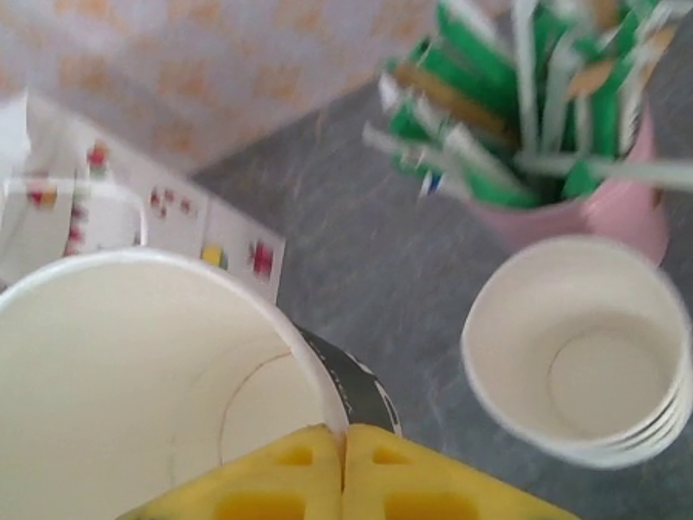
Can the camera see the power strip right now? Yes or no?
No

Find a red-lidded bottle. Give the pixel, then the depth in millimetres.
No red-lidded bottle in this image

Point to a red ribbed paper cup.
Red ribbed paper cup not visible

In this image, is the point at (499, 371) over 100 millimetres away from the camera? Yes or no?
Yes

